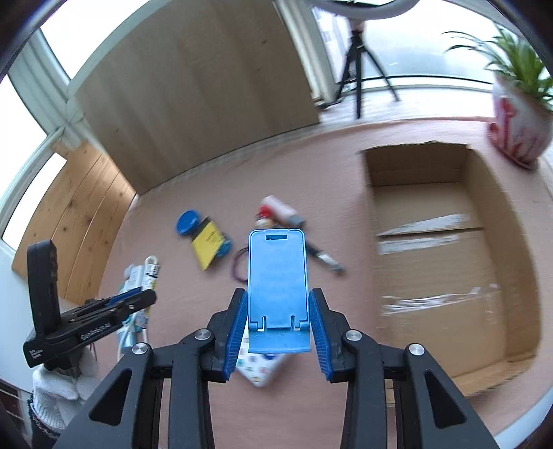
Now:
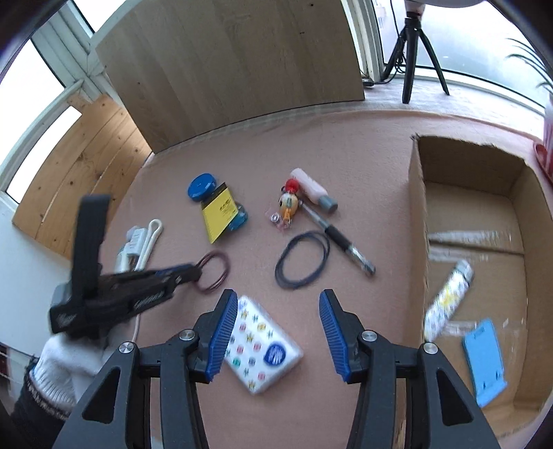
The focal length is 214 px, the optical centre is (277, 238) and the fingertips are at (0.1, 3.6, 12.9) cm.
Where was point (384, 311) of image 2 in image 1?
[357, 304]
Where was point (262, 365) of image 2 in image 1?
[261, 359]
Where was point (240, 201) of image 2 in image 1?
[225, 231]
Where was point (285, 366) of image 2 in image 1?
[284, 360]
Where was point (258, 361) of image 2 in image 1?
[258, 356]
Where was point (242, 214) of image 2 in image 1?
[227, 241]
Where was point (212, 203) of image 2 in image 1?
[199, 236]
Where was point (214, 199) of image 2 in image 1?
[201, 232]
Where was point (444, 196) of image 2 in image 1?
[399, 195]
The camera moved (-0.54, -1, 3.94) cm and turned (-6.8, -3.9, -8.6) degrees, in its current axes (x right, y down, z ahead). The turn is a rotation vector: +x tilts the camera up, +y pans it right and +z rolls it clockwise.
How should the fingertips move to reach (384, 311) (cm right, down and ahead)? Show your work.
Same point in image 1: (357, 304)
Lens distortion: too large to triangulate
Depth by eye: about 15.8 cm
Right of the camera: about 9.1 cm
Down from the camera: about 6.2 cm
Offset = (right, down, depth) - fingertips = (9.1, 6.2, 15.8) - (0.1, 3.6, 12.9) = (9.0, 2.6, 2.9) cm
If I closed now, would that point be between the fingertips? no
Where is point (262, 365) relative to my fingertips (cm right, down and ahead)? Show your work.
Same point in image 1: (261, 359)
Lens distortion: noticeable, but triangulation still works here
Without the rotation = (261, 359) rotated by (6.8, 3.9, 8.6) degrees = (261, 325)
Parallax in y = 325 - 365 = -40 px
Pixels from centre = 325 - 238 = 87 px
Depth = (focal length * move down - pixels from centre * move ahead) / parallax = (214 * (-1) - 87 * 3.94) / (-40) = (-214 - 342.78) / (-40) = -556.78 / (-40) = 13.9 cm
Right of the camera: about -1.1 cm
Down from the camera: about 9.5 cm
Offset = (right, down, depth) - fingertips = (-1.1, 9.5, 13.9) - (0.1, 3.6, 12.9) = (-1.2, 5.9, 1.0) cm
If I closed now, would that point be between the fingertips? no
